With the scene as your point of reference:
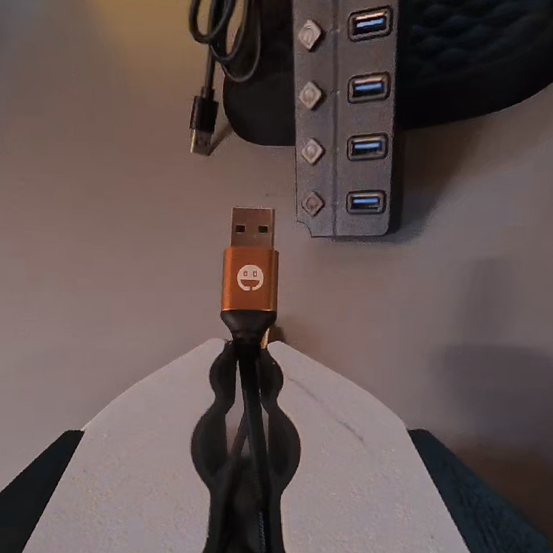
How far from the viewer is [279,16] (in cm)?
34.4

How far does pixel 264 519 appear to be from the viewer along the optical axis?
0.165 metres

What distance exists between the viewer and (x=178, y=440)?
8.7 centimetres

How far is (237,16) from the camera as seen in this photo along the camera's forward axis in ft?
1.279

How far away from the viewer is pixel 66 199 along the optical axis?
359mm

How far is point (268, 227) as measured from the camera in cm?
14.3

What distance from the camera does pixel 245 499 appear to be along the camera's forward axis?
0.616 feet

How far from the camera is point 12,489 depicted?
0.245 ft

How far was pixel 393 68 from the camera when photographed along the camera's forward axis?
0.225 m
